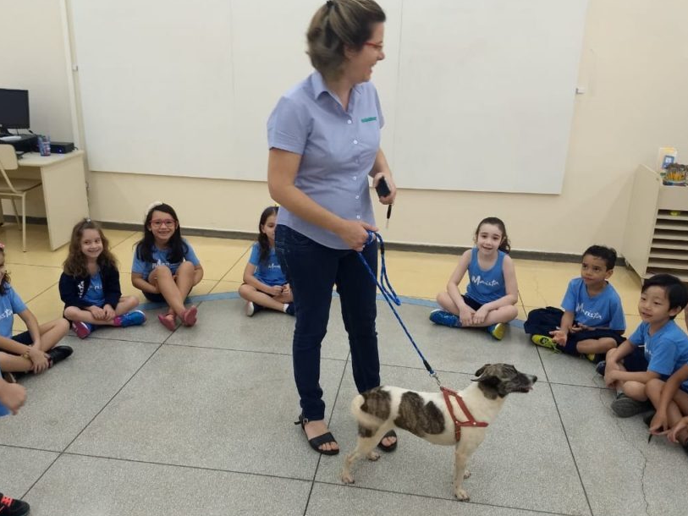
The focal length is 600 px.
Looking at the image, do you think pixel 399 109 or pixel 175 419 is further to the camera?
pixel 399 109

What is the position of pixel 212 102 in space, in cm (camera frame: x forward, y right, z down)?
(476, -105, -123)

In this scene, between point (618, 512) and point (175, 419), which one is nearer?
point (618, 512)

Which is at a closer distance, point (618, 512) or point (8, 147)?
point (618, 512)

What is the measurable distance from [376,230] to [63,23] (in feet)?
13.0

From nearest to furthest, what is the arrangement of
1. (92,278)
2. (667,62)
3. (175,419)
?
1. (175,419)
2. (92,278)
3. (667,62)

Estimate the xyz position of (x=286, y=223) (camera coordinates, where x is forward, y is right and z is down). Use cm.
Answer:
(202, -20, -12)

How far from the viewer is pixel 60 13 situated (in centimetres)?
472

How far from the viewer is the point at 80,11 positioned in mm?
4677

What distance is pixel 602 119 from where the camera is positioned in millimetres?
4469

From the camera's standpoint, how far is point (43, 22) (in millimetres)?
4768

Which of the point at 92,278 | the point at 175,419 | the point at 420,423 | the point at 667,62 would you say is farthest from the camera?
the point at 667,62

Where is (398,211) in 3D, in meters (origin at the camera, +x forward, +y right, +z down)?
(4.90, 0.44, -0.37)

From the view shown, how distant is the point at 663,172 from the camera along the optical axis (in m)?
4.19

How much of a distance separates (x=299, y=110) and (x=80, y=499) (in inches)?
59.1

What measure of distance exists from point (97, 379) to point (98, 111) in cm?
290

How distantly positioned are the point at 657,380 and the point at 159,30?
163 inches

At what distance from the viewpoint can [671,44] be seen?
4261mm

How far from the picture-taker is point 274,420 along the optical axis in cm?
250

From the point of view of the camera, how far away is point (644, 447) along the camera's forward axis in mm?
2424

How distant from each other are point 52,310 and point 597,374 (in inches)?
122

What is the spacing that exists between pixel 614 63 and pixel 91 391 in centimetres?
401

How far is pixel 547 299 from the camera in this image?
4091 millimetres
